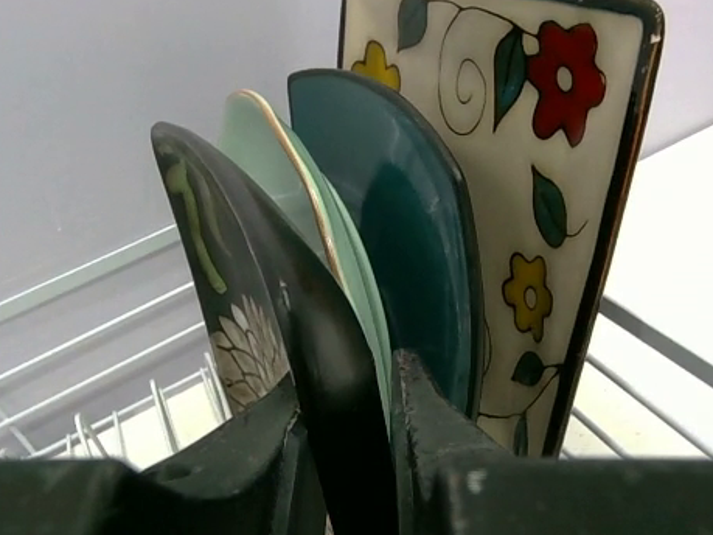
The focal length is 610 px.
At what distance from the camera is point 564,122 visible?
198 millimetres

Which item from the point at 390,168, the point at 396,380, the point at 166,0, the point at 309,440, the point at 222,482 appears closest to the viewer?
the point at 222,482

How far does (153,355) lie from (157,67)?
0.580ft

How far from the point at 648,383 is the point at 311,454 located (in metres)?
0.281

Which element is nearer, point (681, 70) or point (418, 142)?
point (418, 142)

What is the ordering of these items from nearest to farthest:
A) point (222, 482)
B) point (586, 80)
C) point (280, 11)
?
point (222, 482) < point (586, 80) < point (280, 11)

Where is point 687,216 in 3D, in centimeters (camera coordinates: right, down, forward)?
(23.4, -3.6, 42.0)

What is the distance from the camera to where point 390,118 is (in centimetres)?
21.1

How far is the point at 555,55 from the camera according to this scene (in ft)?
0.635

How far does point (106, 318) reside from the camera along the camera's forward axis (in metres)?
0.377

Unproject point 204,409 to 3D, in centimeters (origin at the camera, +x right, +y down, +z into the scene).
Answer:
(-9.6, 9.0, 38.5)

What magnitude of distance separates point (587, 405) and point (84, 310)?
0.295 metres

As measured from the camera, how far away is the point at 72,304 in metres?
0.365

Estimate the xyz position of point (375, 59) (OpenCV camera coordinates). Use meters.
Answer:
(0.009, -0.101, 0.301)

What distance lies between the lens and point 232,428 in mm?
94

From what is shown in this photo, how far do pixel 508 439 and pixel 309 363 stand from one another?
0.516ft

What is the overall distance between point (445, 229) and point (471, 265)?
0.014 meters

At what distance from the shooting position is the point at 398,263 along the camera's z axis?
21.2 centimetres

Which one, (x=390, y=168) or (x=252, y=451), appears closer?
(x=252, y=451)

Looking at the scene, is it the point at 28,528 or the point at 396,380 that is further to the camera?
the point at 396,380

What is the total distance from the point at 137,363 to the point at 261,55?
0.672 feet

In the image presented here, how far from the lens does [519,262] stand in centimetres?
23.1

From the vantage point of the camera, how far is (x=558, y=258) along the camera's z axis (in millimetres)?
206
